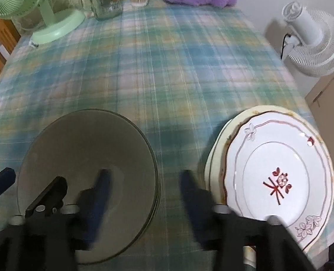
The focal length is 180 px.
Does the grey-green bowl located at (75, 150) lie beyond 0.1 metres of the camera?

yes

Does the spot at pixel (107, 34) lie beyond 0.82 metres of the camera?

no

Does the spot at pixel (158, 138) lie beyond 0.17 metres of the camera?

yes

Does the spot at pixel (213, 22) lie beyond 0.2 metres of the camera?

yes

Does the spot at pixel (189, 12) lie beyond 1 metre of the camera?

no

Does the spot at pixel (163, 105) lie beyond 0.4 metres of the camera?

no

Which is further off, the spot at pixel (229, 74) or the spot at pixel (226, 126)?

The spot at pixel (229, 74) is further.

